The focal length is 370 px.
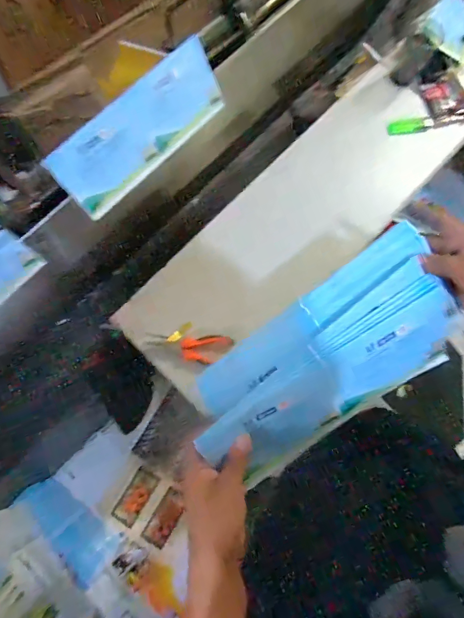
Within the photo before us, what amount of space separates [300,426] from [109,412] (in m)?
0.518

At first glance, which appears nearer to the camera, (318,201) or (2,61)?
(318,201)

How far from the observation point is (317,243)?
77.7 cm

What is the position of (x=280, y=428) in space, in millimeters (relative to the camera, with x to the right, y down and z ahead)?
(55, 136, 420)

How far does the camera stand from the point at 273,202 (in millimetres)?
766

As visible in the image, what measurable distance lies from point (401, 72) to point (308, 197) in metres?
0.307

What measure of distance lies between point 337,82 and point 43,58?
71.2 cm

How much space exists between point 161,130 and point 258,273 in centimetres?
36.0

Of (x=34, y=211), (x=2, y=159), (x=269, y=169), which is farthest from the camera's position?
(x=269, y=169)

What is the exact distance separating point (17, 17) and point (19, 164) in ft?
1.849

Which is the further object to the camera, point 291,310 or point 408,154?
point 408,154

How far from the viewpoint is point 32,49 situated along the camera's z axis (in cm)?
85.4

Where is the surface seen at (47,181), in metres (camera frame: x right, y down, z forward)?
(-0.282, -0.195, 0.553)

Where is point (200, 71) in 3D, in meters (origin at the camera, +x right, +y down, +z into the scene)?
(-0.050, -0.382, 0.585)

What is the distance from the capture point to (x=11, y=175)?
510 mm

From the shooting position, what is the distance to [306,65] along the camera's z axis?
0.842m

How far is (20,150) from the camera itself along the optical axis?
514mm

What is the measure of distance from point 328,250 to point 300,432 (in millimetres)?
451

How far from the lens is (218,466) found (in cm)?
37.7

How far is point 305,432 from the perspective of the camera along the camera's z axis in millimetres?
430

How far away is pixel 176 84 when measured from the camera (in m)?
0.575

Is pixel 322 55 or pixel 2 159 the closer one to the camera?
pixel 2 159

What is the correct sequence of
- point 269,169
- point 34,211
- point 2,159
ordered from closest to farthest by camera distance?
point 2,159, point 34,211, point 269,169
